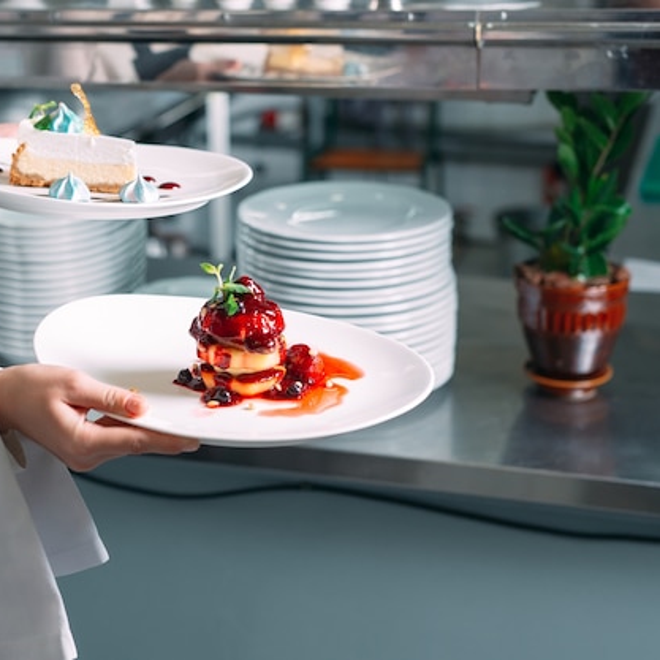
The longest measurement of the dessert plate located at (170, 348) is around 0.33 metres.
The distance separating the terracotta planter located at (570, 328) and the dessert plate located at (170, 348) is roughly 0.48 metres.
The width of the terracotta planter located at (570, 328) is 0.12 metres.
